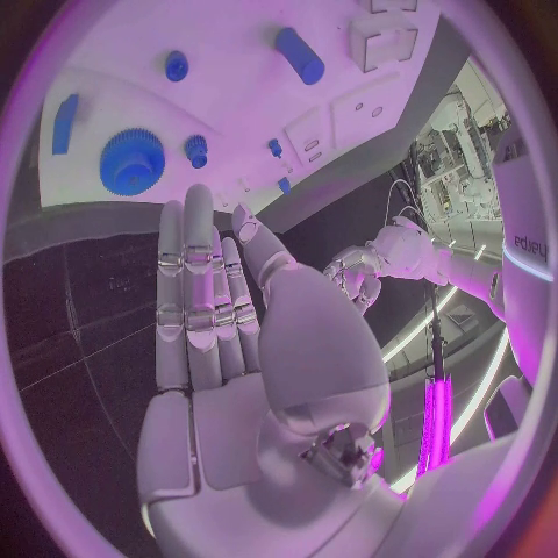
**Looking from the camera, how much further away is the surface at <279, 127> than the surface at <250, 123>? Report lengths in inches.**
0.9

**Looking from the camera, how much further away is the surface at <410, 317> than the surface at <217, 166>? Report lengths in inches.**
35.3

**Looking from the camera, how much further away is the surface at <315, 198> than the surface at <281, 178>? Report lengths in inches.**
8.7

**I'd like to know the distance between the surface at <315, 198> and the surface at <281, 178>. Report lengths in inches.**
10.3

